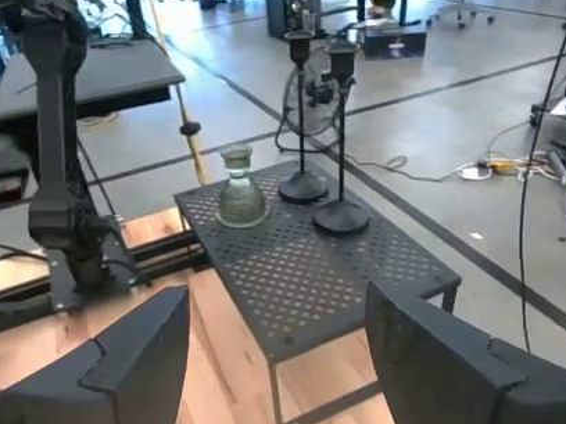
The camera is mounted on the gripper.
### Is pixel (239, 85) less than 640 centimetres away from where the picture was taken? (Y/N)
Y

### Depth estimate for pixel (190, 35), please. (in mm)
about 5266 millimetres

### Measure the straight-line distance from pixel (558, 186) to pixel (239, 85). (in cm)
about 253 centimetres

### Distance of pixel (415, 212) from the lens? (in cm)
about 227 centimetres

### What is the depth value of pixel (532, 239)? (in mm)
about 2050 millimetres

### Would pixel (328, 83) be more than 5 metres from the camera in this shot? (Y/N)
N

